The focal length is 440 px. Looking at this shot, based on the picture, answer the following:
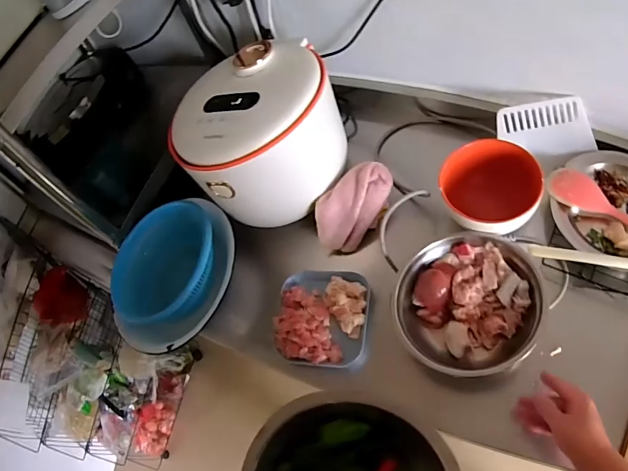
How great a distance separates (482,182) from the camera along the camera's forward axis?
609mm

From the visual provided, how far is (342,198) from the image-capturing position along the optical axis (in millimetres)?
682

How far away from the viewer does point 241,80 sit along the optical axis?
2.055 ft

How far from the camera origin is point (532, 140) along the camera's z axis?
629mm

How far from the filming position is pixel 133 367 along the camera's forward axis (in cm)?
122.4

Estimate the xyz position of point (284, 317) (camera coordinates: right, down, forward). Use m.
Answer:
(-0.046, 0.119, 0.656)

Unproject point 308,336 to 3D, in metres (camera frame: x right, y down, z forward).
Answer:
(-0.010, 0.142, 0.624)

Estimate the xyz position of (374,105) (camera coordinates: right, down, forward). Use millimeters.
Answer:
(110, -268, 887)

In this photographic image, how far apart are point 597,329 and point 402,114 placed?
550 millimetres

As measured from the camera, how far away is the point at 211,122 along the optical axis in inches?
23.73

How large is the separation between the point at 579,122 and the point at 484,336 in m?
0.382

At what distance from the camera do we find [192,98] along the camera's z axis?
65.6 cm

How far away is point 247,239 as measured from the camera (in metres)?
0.803

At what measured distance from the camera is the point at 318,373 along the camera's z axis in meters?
0.635
